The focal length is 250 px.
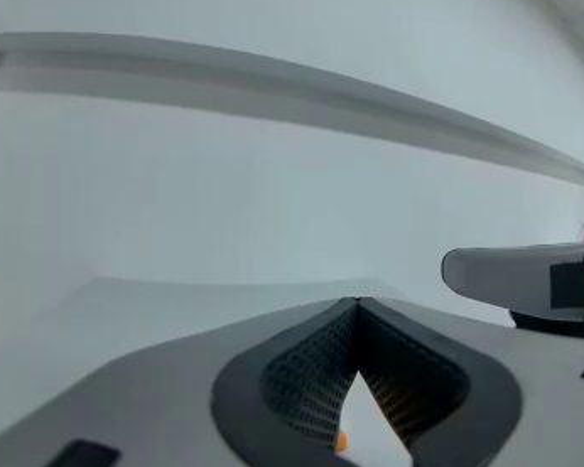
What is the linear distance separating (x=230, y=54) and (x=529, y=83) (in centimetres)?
171.6

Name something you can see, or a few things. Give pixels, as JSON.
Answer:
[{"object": "orange box", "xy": [343, 440]}]

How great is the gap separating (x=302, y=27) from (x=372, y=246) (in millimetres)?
868

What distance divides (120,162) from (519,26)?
234.4cm

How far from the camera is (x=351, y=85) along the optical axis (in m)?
0.793

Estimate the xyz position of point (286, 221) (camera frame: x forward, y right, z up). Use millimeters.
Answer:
(928, -22, 41)

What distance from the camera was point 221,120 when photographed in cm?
82.8

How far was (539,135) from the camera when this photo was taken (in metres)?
1.007

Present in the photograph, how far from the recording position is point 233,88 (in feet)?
2.676

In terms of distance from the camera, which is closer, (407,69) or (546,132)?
(407,69)

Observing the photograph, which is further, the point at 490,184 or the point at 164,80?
the point at 490,184

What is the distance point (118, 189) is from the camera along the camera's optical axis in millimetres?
799

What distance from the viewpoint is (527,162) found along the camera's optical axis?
118.4cm

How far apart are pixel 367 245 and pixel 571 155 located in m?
1.865

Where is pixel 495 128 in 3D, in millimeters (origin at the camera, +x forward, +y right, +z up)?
(956, 1032, 507)

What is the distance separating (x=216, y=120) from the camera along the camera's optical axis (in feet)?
2.707

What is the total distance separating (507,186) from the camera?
1158 mm

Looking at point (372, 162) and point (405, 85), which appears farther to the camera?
point (372, 162)
